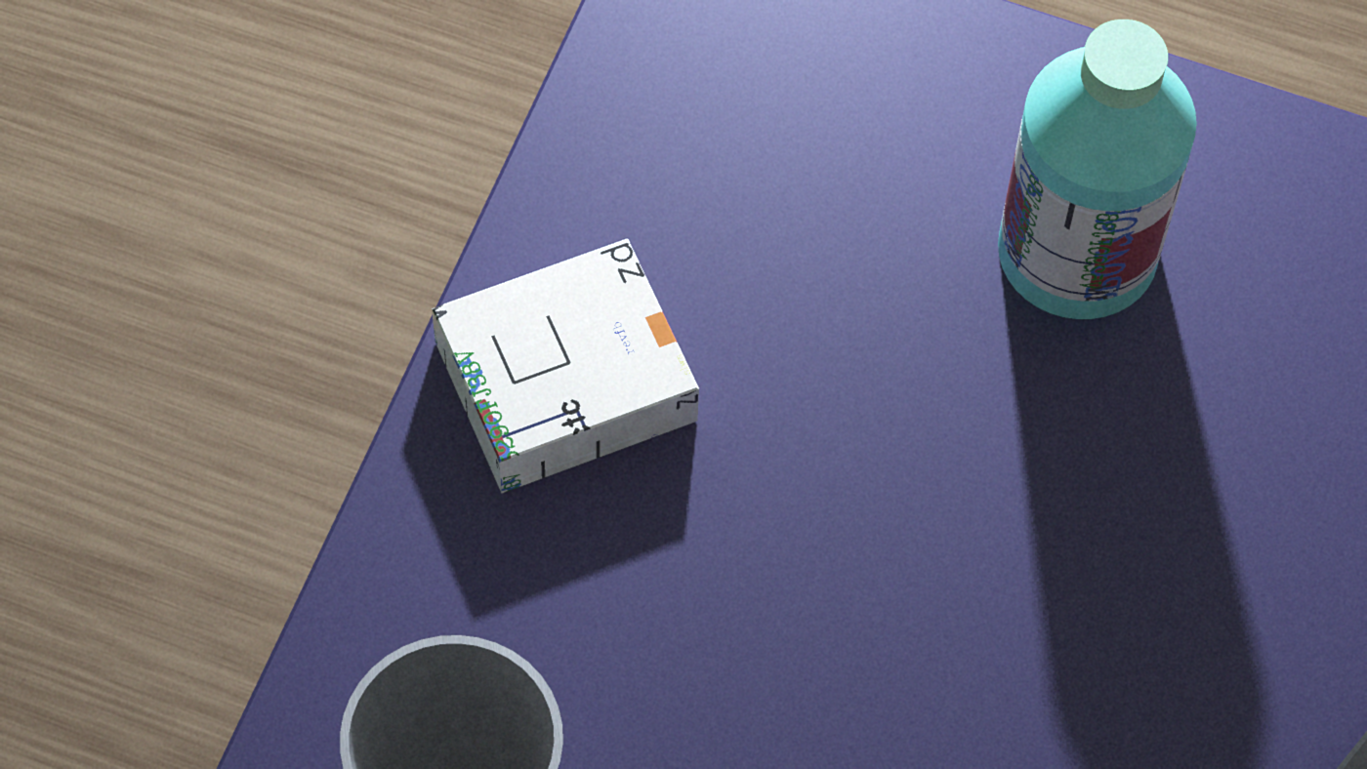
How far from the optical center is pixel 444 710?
3.912 ft

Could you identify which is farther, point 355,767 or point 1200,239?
point 1200,239

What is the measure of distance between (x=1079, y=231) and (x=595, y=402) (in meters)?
0.193

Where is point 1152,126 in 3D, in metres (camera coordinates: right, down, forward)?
(0.171, -0.094, 1.231)

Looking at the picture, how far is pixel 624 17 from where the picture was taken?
4.554ft

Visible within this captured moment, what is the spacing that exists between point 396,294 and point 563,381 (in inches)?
29.98

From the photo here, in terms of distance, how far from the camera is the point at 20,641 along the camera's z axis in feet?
6.301

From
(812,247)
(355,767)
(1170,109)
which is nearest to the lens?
(355,767)

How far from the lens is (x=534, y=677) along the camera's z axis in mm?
1148

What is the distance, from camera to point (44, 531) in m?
1.952

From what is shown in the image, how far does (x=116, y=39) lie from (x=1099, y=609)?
1.024m

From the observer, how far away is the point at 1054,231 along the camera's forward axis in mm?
1277

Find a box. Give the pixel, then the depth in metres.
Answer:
[565, 365], 1.282 metres

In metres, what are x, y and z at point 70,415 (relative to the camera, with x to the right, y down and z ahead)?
(-0.360, 0.018, 1.987)

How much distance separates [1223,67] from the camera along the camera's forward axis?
2.112 meters

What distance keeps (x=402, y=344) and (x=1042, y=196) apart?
2.651ft

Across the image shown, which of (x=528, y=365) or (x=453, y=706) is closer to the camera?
(x=453, y=706)

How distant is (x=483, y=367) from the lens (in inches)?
50.43
